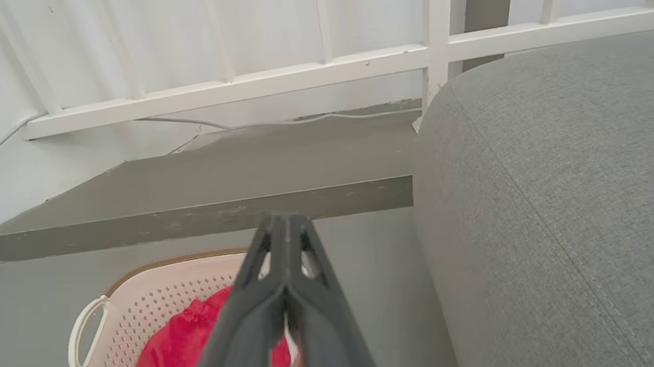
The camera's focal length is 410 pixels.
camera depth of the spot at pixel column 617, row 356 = 0.23 m
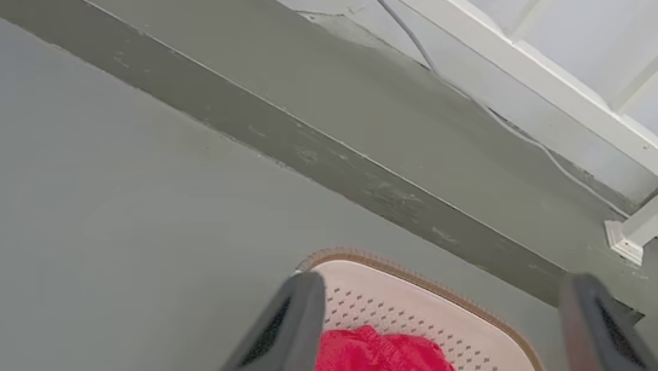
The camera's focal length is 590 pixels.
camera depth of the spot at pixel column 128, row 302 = 0.59 m
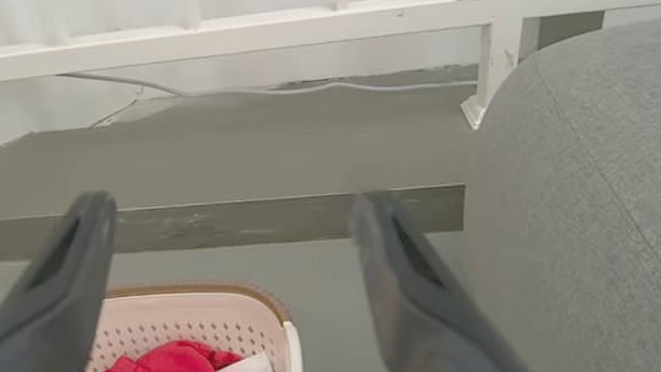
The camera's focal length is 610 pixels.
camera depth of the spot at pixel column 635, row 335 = 0.31 m
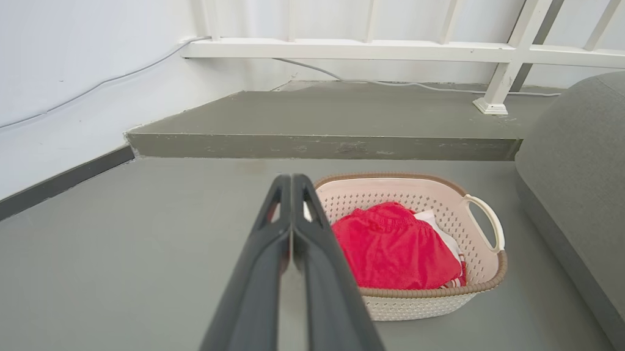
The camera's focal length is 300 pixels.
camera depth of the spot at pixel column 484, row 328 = 0.51 m
